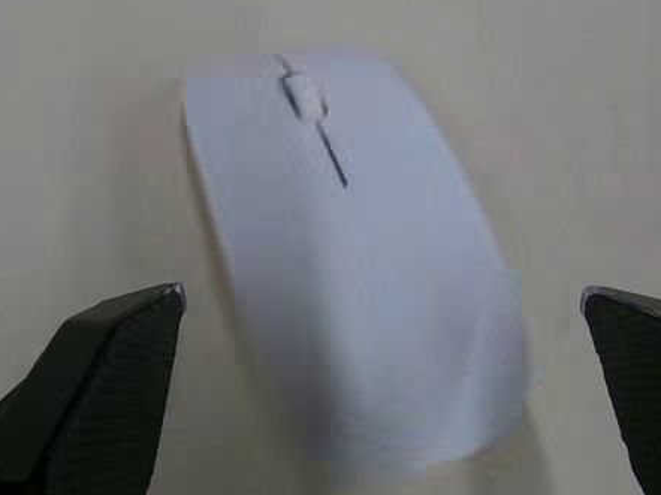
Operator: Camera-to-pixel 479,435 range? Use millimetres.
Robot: 111 millimeters.
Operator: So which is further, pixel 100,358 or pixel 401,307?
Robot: Pixel 401,307.
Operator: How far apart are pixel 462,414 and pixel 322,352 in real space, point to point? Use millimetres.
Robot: 29 millimeters.
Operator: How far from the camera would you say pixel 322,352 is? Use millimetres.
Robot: 107 millimeters.
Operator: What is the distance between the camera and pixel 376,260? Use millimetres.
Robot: 112 millimeters.
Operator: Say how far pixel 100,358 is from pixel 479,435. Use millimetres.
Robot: 73 millimeters.
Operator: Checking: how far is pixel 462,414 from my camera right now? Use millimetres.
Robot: 110 millimeters.
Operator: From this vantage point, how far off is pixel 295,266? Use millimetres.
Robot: 113 millimeters.
